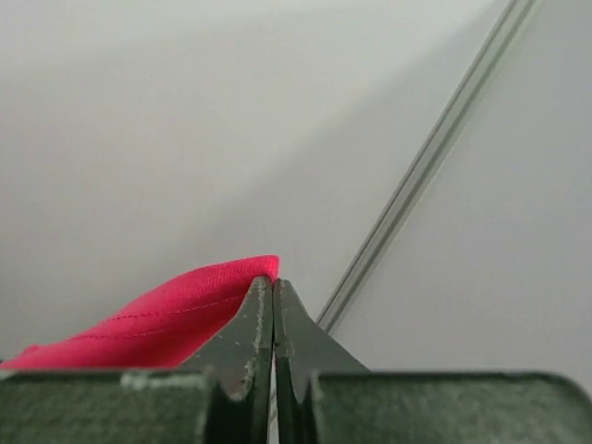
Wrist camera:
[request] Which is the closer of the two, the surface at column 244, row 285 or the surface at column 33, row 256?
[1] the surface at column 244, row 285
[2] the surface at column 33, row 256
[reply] [1] the surface at column 244, row 285
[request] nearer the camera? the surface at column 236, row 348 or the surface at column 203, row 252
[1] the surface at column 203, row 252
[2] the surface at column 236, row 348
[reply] [2] the surface at column 236, row 348
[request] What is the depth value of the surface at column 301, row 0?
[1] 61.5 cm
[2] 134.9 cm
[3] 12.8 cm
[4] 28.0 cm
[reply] [1] 61.5 cm
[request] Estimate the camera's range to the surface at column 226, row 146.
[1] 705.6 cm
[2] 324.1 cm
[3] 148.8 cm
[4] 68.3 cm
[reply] [4] 68.3 cm
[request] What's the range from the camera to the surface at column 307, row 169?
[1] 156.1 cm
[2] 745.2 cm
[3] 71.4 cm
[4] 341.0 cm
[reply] [3] 71.4 cm
